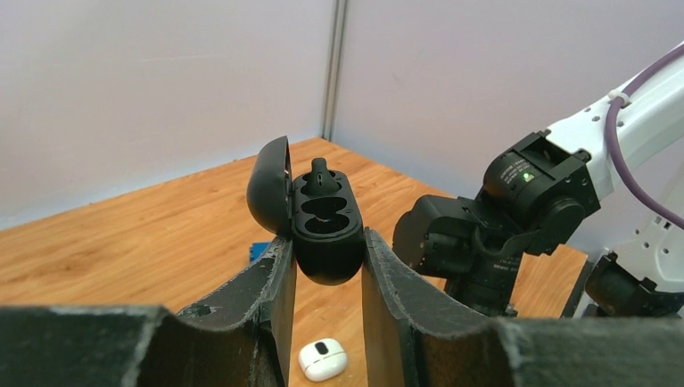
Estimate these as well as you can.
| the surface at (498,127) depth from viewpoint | 32.1 inches |
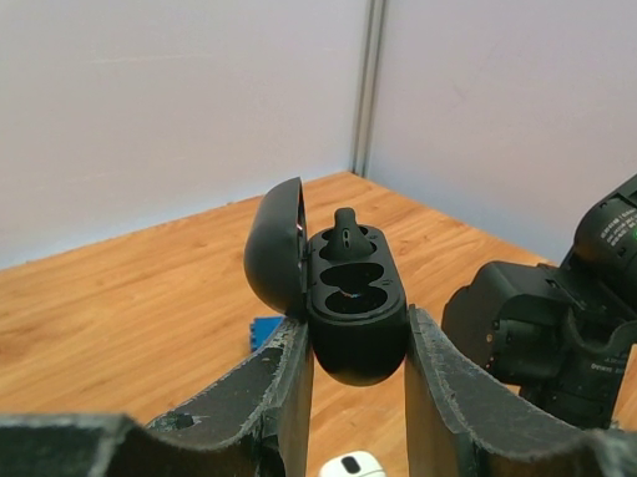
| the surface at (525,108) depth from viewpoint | 33.0 inches |
